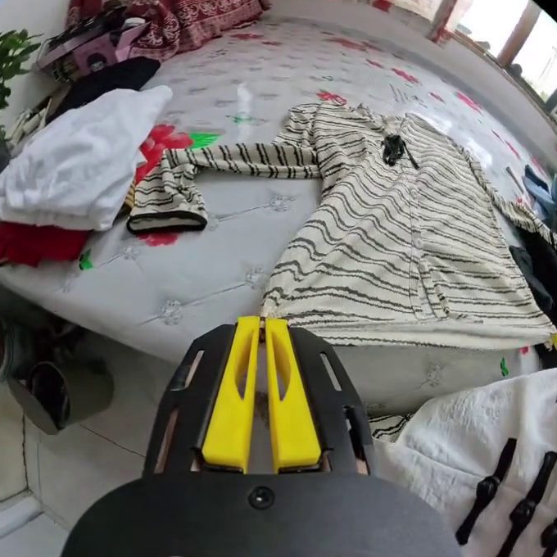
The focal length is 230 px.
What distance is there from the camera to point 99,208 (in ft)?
0.85

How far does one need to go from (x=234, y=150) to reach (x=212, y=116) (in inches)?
7.41

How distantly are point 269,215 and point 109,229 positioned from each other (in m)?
0.27

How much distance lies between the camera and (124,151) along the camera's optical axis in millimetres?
267

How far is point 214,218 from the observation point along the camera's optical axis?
352 mm

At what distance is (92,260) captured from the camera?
0.30 m

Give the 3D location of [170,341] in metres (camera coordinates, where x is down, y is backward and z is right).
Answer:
(0.080, -0.275, -0.143)

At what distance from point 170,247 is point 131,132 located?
0.20 meters

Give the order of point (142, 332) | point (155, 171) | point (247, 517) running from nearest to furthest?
point (247, 517), point (142, 332), point (155, 171)

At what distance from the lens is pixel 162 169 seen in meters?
0.35

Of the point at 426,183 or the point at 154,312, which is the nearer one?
the point at 154,312

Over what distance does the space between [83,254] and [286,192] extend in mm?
361

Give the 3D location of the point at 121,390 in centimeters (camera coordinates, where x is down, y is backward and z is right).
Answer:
(56.2, -94.3, -83.6)

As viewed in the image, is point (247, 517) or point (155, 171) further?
point (155, 171)

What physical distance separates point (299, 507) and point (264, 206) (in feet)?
1.23

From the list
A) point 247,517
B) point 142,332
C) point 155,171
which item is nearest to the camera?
point 247,517

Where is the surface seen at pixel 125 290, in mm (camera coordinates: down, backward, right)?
(10, -289, -220)

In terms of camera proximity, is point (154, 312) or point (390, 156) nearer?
point (154, 312)

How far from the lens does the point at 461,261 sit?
1.201 ft

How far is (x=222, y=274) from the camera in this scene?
1.032 ft

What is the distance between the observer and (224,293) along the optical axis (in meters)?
0.30

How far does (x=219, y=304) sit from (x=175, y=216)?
0.504ft

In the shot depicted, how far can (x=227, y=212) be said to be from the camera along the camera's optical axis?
358mm
